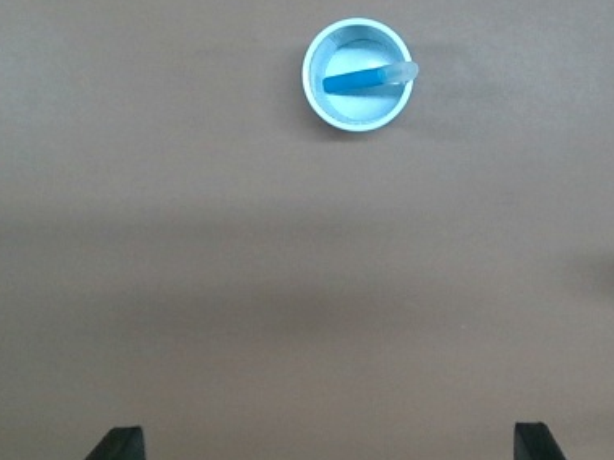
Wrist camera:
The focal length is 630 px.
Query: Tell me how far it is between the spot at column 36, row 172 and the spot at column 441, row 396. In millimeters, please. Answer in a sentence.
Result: The spot at column 36, row 172 and the spot at column 441, row 396 sit about 462 mm from each other.
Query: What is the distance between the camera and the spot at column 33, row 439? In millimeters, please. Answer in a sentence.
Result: The depth of the spot at column 33, row 439 is 697 mm.
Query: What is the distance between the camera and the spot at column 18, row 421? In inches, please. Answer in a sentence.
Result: Looking through the camera, the spot at column 18, row 421 is about 27.4 in away.
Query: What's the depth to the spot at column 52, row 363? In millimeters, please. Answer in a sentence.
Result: The range from the camera to the spot at column 52, row 363 is 679 mm.
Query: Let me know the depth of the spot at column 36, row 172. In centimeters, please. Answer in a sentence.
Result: The spot at column 36, row 172 sits 64.7 cm from the camera.
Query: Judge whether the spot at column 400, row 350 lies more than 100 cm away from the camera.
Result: Nope.
